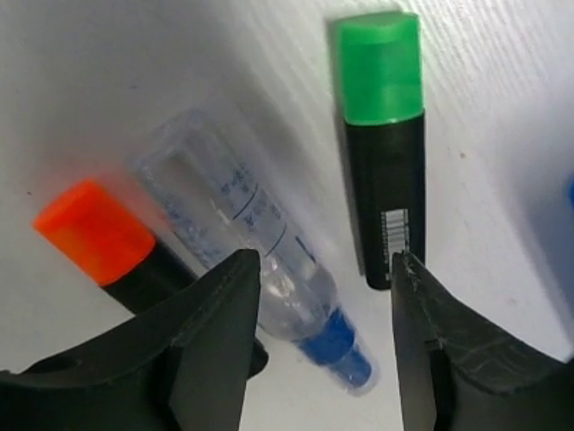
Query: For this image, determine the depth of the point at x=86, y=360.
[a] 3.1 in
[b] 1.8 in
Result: a
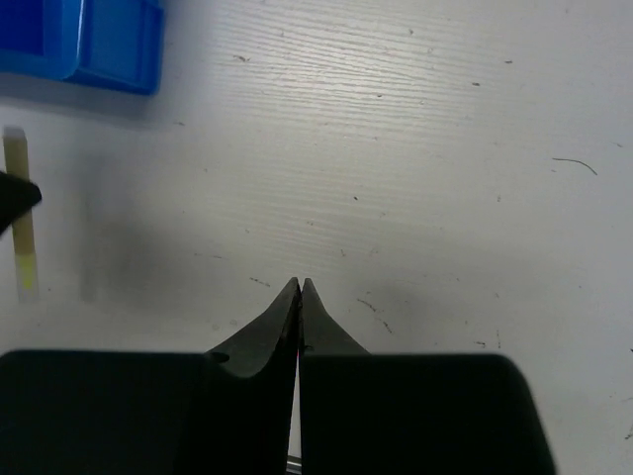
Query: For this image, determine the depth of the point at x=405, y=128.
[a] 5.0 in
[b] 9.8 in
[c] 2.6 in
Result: b
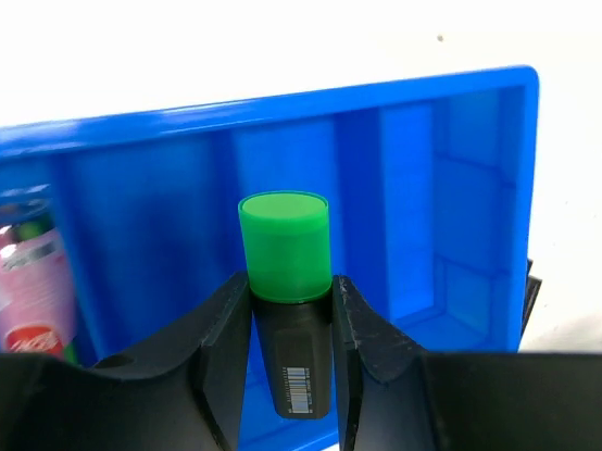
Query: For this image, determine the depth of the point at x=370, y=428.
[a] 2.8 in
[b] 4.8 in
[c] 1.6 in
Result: a
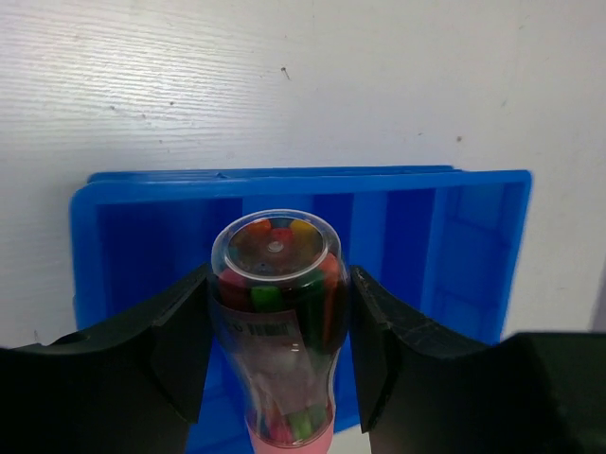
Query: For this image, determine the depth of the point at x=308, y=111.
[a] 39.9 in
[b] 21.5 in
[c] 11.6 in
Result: c
